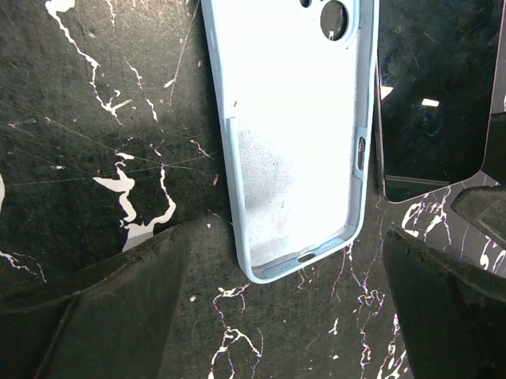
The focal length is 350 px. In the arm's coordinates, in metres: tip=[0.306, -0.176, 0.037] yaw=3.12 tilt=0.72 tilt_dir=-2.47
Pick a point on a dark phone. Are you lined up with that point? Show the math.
Dark phone: at (439, 30)
Going straight down, the gripper lands at: (260, 212)
Gap right in the picture ≈ 0.109 m
Gap up in the picture ≈ 0.078 m
Picture right, in the arm's axes = (cos(yaw), sin(yaw)) = (cos(3.12), sin(3.12)) = (-1.000, 0.022)
Picture up, in the arm's axes = (-sin(yaw), cos(yaw)) = (-0.022, -1.000)
Move = gap right × picture right + gap up × picture up = 0.109 × (-1.000, 0.022) + 0.078 × (-0.022, -1.000) = (-0.111, -0.076) m
New position = tip + move = (0.306, -0.176) + (-0.111, -0.076) = (0.195, -0.252) m
Length of the move = √((-0.111)² + (-0.076)²) = 0.135 m
Lined up (within 0.02 m)? 0.135 ≥ 0.02, so no
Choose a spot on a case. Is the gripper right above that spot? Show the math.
Case: at (292, 75)
Going straight down, the gripper lands at: (260, 212)
Gap right in the picture ≈ 0.017 m
Gap up in the picture ≈ 0.061 m
Picture right, in the arm's axes = (cos(yaw), sin(yaw)) = (cos(3.12), sin(3.12)) = (-1.000, 0.022)
Picture up, in the arm's axes = (-sin(yaw), cos(yaw)) = (-0.022, -1.000)
Move = gap right × picture right + gap up × picture up = 0.017 × (-1.000, 0.022) + 0.061 × (-0.022, -1.000) = (-0.018, -0.061) m
New position = tip + move = (0.306, -0.176) + (-0.018, -0.061) = (0.288, -0.237) m
Length of the move = √((-0.018)² + (-0.061)²) = 0.064 m
Lined up (within 0.02 m)? 0.064 ≥ 0.02, so no
